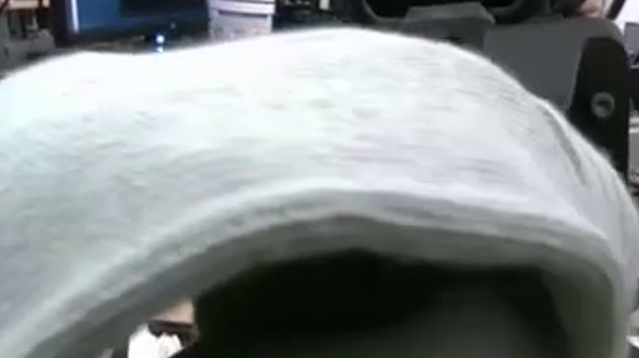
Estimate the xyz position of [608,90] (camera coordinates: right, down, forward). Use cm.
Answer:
(6.1, -1.9, 12.4)

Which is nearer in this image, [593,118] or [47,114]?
[47,114]

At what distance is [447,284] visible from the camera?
66 millimetres

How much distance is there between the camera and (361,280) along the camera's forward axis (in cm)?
6.8

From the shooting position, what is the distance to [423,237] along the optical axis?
0.055m

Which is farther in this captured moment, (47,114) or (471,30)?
(471,30)

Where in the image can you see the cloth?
(271, 181)

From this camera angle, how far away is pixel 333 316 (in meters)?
0.068

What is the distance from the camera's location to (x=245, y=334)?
2.69 inches

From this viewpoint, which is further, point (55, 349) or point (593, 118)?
point (593, 118)

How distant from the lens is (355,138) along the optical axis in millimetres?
59

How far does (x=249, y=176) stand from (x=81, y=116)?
0.018 m

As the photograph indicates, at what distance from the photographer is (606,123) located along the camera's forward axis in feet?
0.406

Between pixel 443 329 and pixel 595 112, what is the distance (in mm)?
79

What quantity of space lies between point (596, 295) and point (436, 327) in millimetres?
18

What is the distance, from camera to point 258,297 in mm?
69

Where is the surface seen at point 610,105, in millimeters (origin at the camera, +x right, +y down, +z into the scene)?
(62, -16, 124)
